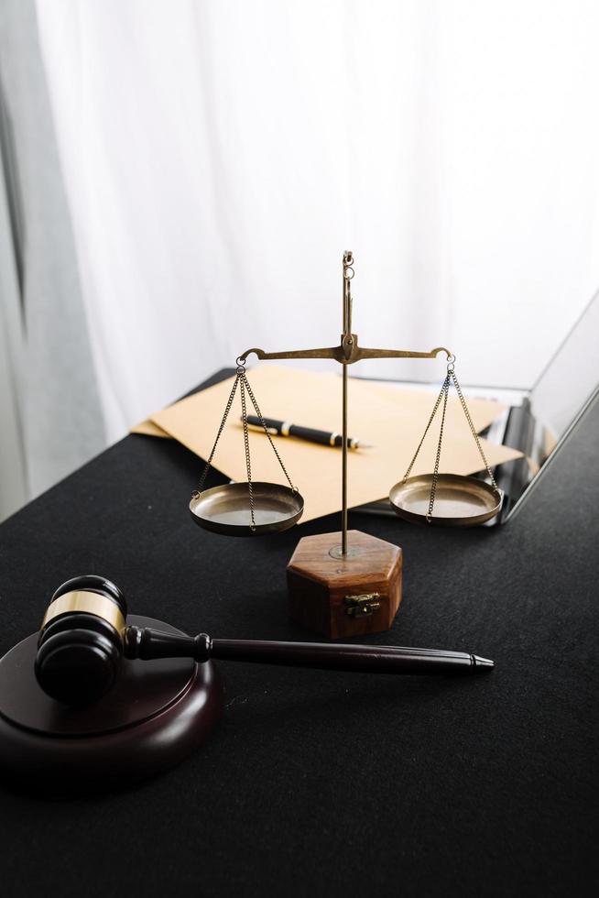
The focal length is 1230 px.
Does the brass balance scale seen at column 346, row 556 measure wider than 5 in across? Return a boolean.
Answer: True
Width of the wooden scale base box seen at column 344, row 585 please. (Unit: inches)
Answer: 2.6
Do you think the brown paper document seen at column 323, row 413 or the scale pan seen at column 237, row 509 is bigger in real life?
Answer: brown paper document
